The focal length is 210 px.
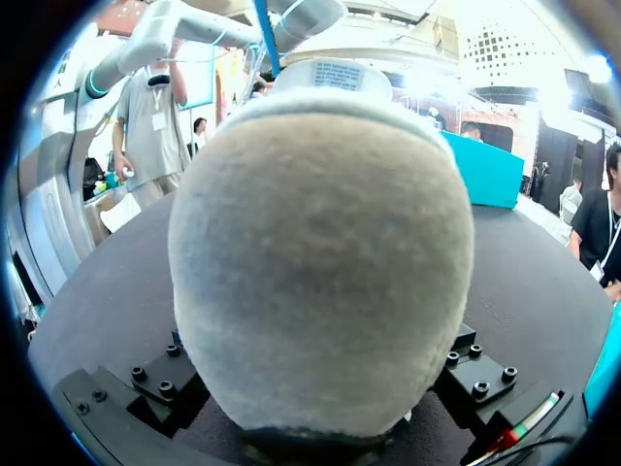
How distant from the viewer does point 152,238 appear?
0.747 ft

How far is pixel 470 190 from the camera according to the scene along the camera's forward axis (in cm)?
34.2

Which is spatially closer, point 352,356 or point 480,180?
point 352,356

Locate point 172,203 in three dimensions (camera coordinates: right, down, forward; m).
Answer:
(-0.342, -0.080, 0.361)

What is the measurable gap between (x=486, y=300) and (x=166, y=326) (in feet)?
0.892

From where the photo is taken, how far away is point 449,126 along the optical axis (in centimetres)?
439.1

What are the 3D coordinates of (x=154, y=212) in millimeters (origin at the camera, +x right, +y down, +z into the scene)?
(-363, -57, 322)

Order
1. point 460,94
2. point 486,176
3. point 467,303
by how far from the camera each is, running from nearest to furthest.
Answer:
point 467,303
point 486,176
point 460,94

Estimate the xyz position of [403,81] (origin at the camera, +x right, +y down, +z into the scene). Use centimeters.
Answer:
(221.0, -443.8, 415.9)

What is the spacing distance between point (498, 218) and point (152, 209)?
2.439 feet

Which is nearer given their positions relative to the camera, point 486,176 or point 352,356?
point 352,356

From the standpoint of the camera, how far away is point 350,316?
1.45 inches

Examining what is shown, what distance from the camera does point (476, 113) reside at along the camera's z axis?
3891 millimetres

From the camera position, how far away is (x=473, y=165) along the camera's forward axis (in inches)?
12.35

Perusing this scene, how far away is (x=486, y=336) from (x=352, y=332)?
0.483ft

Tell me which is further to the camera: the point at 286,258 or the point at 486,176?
the point at 486,176

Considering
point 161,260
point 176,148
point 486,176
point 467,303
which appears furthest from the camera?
point 176,148

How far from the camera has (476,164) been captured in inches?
12.29

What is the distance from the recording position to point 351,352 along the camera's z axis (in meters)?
0.037

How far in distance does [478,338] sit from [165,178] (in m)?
1.235

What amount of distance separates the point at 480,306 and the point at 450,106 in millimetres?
6546

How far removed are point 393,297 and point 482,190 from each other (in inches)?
18.38

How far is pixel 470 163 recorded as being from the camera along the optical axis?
1.024 ft
